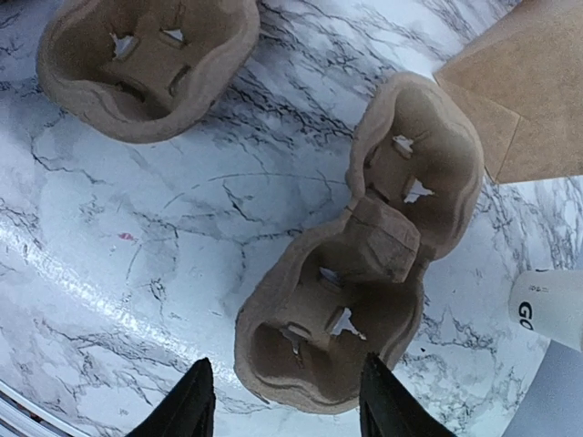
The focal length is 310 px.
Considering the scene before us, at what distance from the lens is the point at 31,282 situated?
0.482 ft

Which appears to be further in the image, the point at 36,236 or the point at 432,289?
the point at 432,289

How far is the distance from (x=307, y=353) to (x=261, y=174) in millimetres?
117

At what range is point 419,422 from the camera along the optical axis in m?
0.056

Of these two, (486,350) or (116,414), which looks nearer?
(116,414)

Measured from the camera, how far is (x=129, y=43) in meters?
0.160

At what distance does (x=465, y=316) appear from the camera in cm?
24.7

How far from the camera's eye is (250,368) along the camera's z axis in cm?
14.5

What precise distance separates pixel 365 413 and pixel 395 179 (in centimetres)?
16.8

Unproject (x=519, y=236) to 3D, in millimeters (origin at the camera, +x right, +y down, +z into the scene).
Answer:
(254, 22, 273)

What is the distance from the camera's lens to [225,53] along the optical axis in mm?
135

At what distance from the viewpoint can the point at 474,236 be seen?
0.247 m

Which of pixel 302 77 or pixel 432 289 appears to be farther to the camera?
pixel 432 289

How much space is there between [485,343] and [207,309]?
276 millimetres

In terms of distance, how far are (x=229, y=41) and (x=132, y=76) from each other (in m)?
0.069

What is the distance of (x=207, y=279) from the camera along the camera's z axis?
181mm

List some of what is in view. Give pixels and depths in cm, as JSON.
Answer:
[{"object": "brown paper bag", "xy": [537, 82], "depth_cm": 15.4}]

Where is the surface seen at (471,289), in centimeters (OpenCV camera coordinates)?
(17.1, 6.7, 24.8)
